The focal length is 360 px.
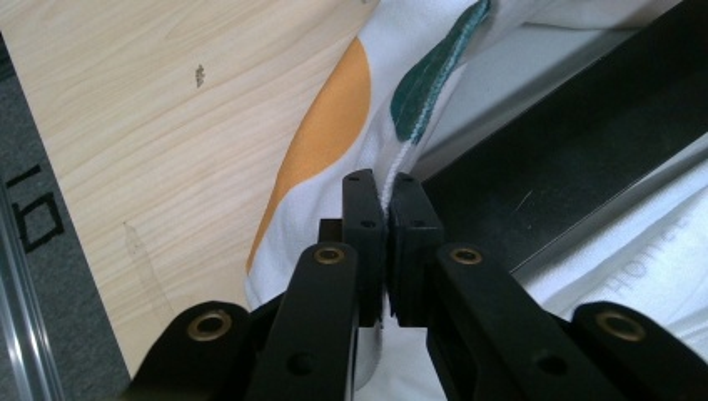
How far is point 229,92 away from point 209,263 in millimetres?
107

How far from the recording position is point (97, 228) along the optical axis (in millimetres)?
220

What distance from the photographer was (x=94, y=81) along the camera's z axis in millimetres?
242

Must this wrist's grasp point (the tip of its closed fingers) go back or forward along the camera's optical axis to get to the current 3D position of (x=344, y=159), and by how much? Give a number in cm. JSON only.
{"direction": "forward", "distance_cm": 5.0}

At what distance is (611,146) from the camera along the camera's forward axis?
0.473 feet

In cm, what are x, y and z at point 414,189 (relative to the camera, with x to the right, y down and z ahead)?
(1.7, -0.3, 10.4)

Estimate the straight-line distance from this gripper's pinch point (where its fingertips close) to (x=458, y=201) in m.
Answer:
0.044

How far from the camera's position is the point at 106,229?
219 millimetres

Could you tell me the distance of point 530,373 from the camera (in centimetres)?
4.9

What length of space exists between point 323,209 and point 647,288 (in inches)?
5.93

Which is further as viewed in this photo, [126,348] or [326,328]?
[126,348]

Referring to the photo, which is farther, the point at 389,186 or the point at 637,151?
the point at 637,151

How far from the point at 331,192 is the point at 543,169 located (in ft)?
0.287

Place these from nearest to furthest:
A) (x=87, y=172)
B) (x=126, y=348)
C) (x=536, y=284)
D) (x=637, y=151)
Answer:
(x=637, y=151) < (x=536, y=284) < (x=126, y=348) < (x=87, y=172)

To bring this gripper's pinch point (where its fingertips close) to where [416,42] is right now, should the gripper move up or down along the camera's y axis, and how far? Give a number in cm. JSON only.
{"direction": "up", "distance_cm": 7.3}

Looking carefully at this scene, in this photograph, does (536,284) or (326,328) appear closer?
(326,328)

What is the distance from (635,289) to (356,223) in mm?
153

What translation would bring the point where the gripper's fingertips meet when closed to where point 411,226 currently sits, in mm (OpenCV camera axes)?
(3, 4, -28)

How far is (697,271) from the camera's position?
0.533ft

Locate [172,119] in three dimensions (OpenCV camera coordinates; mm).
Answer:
(-115, -52, 230)

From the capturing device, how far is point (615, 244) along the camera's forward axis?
17.0 cm

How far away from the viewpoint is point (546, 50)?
212mm

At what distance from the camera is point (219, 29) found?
0.240 m

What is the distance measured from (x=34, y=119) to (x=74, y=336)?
86.0 centimetres

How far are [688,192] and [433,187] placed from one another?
12.9 cm

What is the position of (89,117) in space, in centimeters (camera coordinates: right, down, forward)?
(-17.4, -5.4, 23.6)

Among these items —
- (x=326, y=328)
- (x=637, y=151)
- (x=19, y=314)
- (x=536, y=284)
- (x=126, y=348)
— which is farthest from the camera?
(x=19, y=314)
